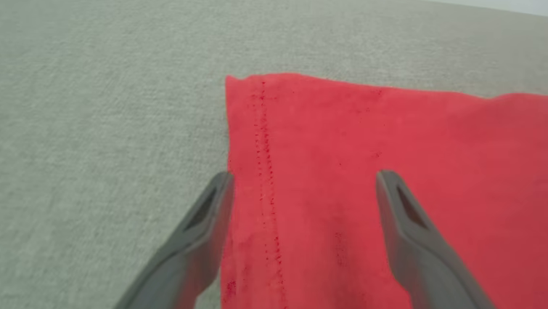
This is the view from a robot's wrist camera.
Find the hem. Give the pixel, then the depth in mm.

<265, 187>, 161 millimetres

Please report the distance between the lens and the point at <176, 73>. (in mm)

The camera sees the point at <176, 73> at a depth of 224 millimetres.

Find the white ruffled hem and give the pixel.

This image doesn't seem to have a white ruffled hem in it.

